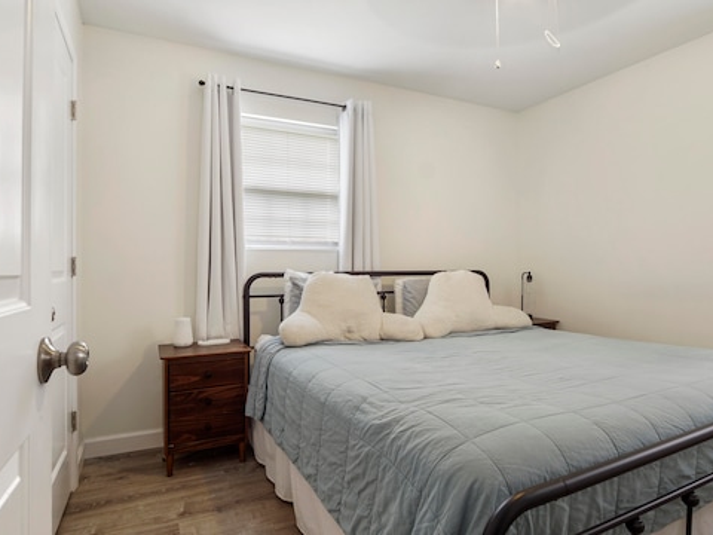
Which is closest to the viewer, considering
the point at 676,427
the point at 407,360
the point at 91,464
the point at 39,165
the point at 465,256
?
the point at 39,165

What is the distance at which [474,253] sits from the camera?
3.93m

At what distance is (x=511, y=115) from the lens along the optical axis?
4.14 m

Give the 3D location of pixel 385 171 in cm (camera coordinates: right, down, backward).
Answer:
(24, -80, -351)

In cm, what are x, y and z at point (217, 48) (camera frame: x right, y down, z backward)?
(-96, -151, -292)

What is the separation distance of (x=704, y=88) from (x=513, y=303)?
217cm

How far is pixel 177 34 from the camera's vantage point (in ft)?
8.98

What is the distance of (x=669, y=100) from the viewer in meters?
2.91

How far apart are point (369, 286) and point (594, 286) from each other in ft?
6.39

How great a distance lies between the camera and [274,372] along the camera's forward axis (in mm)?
2236

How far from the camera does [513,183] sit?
4.15m

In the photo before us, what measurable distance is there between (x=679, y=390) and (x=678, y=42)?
2560 mm

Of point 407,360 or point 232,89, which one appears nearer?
point 407,360

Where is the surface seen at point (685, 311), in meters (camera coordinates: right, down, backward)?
(2.21, 0.29, -2.82)

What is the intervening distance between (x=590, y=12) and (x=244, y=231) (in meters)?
2.53

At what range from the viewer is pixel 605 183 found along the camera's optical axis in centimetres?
332

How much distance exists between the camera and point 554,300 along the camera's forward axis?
3759 mm

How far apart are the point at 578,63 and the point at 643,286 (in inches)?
66.9

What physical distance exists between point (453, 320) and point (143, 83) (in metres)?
2.55

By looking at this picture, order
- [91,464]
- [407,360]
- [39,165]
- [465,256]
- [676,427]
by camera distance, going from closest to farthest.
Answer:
[39,165] → [676,427] → [407,360] → [91,464] → [465,256]

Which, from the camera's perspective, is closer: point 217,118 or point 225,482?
point 225,482

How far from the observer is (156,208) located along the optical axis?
9.08ft

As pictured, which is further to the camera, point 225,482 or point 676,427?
point 225,482
